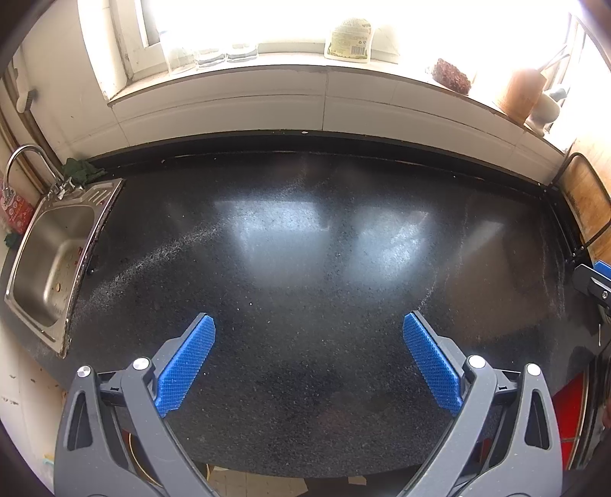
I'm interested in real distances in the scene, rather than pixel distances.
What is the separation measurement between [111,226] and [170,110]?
0.247m

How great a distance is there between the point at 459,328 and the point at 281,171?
1.239 feet

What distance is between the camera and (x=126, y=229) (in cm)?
32.8

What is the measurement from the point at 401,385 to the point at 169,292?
32.2 cm

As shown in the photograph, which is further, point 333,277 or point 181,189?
point 181,189

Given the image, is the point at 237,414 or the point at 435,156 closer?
the point at 237,414

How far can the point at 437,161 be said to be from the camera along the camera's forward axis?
408mm

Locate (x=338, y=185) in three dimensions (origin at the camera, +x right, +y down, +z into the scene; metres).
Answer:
(0.054, -0.104, 0.380)

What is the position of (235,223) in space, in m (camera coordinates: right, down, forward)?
(-0.106, -0.036, 0.337)

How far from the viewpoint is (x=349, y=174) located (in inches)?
15.50

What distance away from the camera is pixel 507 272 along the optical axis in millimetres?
306

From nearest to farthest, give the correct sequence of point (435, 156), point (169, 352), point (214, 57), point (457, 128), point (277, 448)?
point (169, 352) < point (277, 448) < point (214, 57) < point (457, 128) < point (435, 156)

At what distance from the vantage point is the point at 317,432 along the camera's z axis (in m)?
0.204

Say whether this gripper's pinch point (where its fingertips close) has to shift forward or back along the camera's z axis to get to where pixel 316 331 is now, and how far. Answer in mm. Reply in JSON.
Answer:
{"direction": "forward", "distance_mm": 134}

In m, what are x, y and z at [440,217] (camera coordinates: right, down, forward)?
(0.231, -0.053, 0.356)

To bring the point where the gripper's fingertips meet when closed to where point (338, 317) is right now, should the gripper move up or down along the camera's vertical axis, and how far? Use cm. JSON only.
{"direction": "down", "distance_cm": 4.8}

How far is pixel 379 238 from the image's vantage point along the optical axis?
33.0 centimetres

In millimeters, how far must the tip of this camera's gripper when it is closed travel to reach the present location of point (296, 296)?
157

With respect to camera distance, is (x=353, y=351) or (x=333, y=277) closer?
(x=353, y=351)

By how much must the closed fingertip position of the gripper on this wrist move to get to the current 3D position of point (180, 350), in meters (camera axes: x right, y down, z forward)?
(-0.051, 0.007, -0.051)

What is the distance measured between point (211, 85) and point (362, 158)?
0.312m

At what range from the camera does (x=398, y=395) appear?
22.4 centimetres

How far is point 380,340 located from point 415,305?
6.9cm

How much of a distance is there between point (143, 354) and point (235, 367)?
0.135 meters

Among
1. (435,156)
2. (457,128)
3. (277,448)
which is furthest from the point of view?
(435,156)

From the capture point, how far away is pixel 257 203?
35.7 cm

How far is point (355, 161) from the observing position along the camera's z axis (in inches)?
16.28
